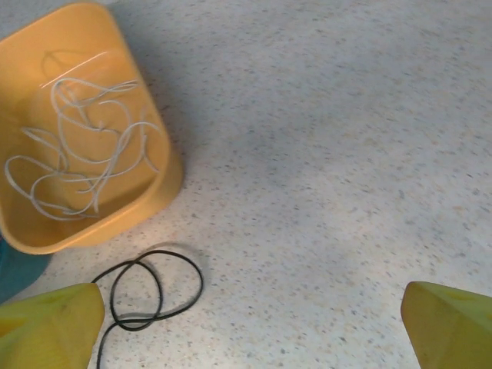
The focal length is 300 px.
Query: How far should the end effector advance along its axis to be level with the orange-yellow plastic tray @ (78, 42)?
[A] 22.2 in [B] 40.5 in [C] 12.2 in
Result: C
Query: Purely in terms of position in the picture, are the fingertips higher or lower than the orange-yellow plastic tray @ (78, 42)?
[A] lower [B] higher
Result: A
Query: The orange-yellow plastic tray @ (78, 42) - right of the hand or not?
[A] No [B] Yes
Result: A
